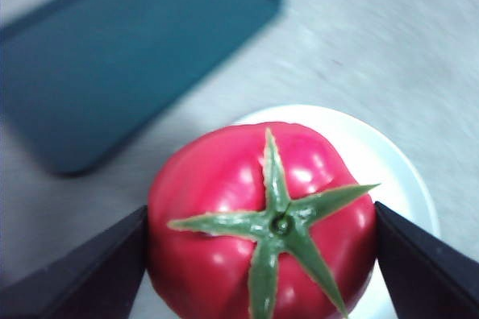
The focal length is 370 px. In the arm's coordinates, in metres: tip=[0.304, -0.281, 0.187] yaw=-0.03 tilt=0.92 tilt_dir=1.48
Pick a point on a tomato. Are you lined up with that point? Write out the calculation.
Tomato: at (261, 223)
Spot straight below the gripper: (266, 213)
Offset right in the picture: about -0.003 m
Offset up in the picture: about -0.009 m
Picture right, in the arm's axes = (cos(yaw), sin(yaw)) = (cos(-0.03), sin(-0.03)) = (1.000, -0.030)
Picture up, in the arm's axes = (-sin(yaw), cos(yaw)) = (0.030, 1.000)
Move = offset right * picture right + offset up * picture up = -0.003 * (1.000, -0.030) + (-0.009) * (0.030, 1.000) = (-0.003, -0.009) m
Target = tip + move = (0.304, -0.281) + (-0.003, -0.009) = (0.301, -0.290) m
Length of the move = sqrt((-0.003)^2 + (-0.009)^2) = 0.009 m
Lined up (within 0.02 m)? 0.009 < 0.02, so yes
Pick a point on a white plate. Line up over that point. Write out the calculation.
White plate: at (402, 175)
Spot straight below the gripper: (266, 213)
Offset right in the picture: about 0.125 m
Offset up in the picture: about 0.085 m
Picture right, in the arm's axes = (cos(yaw), sin(yaw)) = (cos(-0.03), sin(-0.03)) = (1.000, -0.030)
Picture up, in the arm's axes = (-sin(yaw), cos(yaw)) = (0.030, 1.000)
Move = offset right * picture right + offset up * picture up = 0.125 * (1.000, -0.030) + 0.085 * (0.030, 1.000) = (0.128, 0.081) m
Target = tip + move = (0.304, -0.281) + (0.128, 0.081) = (0.432, -0.200) m
Length of the move = sqrt(0.128^2 + 0.081^2) = 0.151 m
Already lined up (within 0.02 m)? 0.151 >= 0.02, so no
